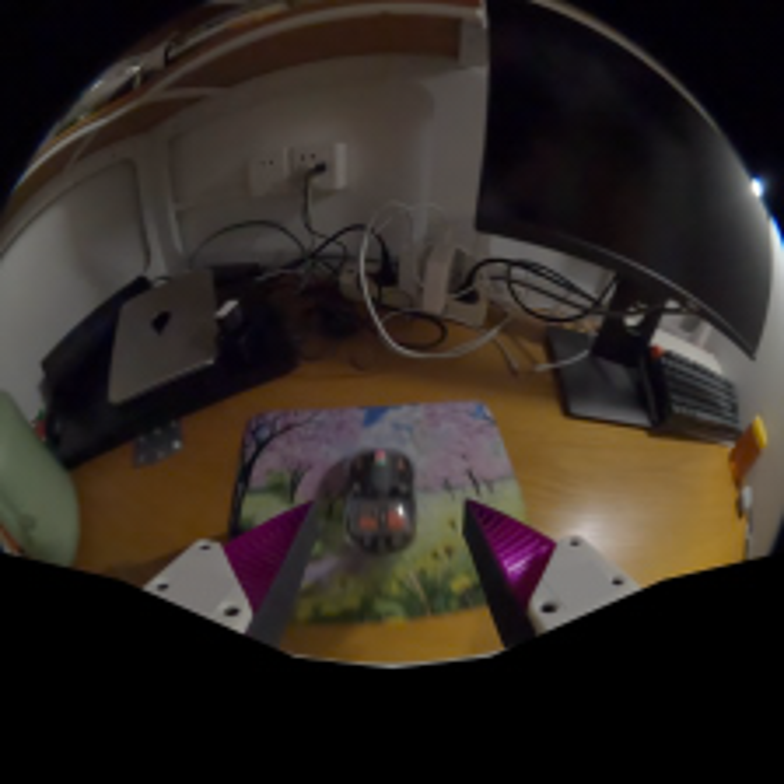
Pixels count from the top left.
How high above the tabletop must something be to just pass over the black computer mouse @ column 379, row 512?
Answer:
4.4 cm
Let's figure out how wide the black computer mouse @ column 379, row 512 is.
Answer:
4.6 cm
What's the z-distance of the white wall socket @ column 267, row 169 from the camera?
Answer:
39.2 cm
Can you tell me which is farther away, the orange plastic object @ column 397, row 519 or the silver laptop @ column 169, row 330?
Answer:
the silver laptop
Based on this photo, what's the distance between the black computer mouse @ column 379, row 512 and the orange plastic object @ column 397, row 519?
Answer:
1.3 cm
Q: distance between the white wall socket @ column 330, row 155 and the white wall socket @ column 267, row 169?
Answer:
11.9 cm
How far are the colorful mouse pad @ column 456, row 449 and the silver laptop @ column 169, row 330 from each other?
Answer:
40.0 cm
